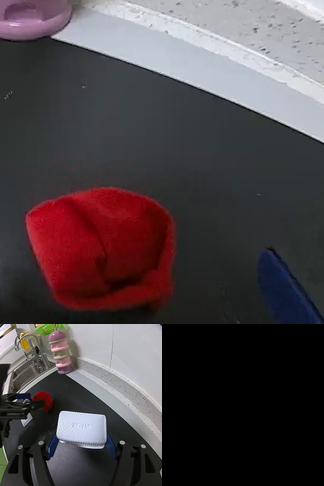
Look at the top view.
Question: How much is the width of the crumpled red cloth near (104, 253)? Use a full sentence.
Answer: Measured across, the crumpled red cloth near (104, 253) comes to 5.7 centimetres.

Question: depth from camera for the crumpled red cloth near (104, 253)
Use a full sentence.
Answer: The crumpled red cloth near (104, 253) is at a depth of 11.4 centimetres.

